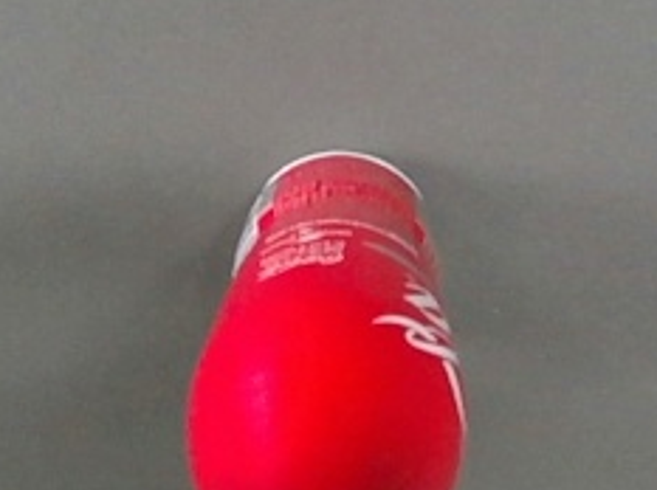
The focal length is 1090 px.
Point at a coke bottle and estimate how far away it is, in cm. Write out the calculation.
Position in the image: (320, 454)
Edges: (195, 485), (455, 485)
Size in pixels = 455 - 195 = 260 px
True size ≈ 3.8 cm
Distance from the camera = focal length × true size / size in pixels = 1090 × 3.8 / 260 = 15.9 cm
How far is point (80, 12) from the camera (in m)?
0.282
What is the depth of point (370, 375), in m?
0.163
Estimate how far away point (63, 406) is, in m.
0.311
